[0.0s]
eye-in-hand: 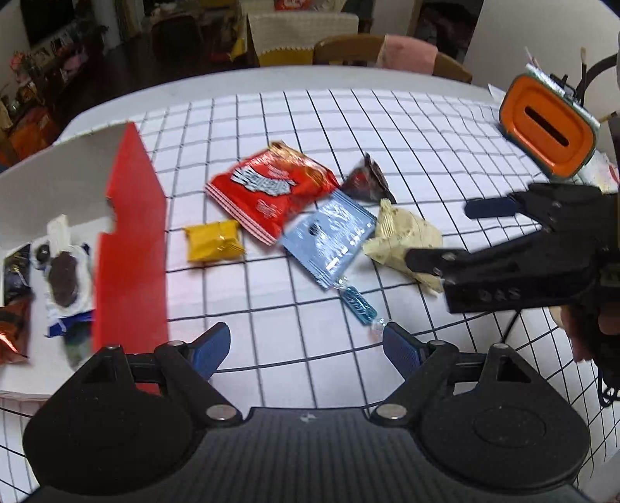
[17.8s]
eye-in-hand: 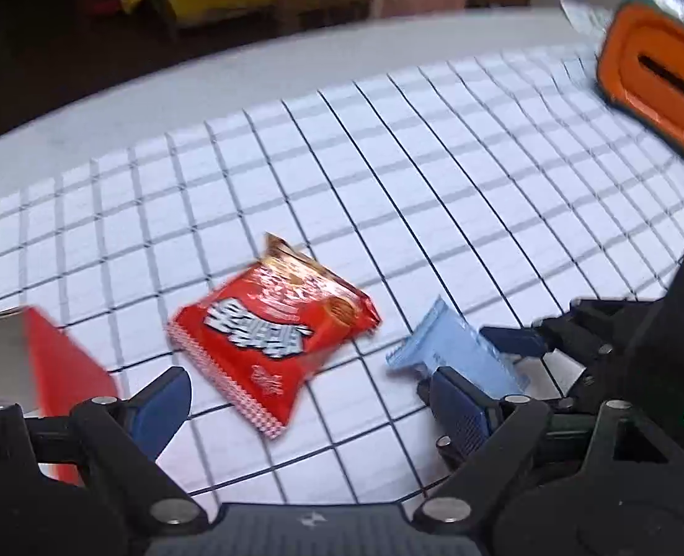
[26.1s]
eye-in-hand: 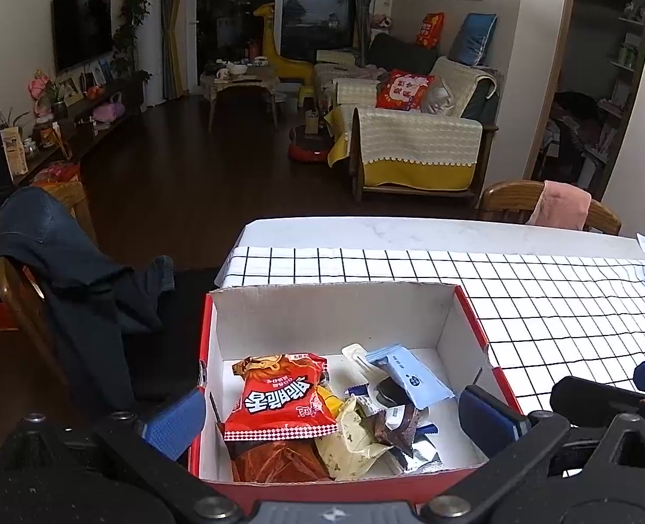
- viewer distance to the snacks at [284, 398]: 353mm.
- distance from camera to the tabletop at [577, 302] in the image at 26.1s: 597mm.
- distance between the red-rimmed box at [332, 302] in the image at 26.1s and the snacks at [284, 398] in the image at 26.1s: 127mm.
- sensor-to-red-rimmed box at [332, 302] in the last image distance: 439mm.
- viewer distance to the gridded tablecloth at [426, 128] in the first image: 398mm.
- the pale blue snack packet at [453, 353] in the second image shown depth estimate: 283mm.
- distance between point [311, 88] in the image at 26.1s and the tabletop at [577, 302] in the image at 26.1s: 4273mm.
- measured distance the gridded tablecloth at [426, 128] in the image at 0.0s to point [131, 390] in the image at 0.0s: 476mm.
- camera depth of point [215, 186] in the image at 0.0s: 283mm.
